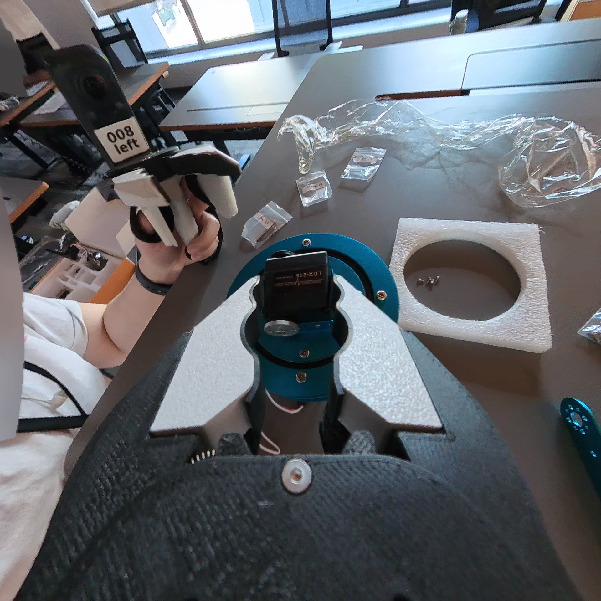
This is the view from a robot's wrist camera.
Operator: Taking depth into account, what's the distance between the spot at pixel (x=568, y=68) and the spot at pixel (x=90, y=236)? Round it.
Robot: About 57 in.
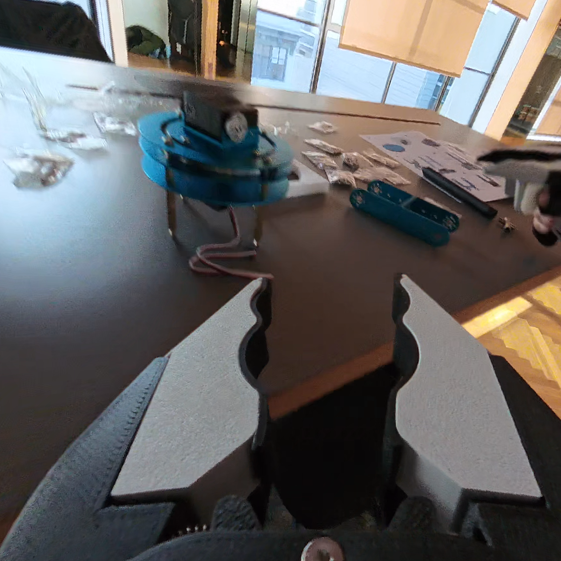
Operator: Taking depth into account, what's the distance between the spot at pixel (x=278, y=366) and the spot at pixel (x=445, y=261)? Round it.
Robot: About 10 in.
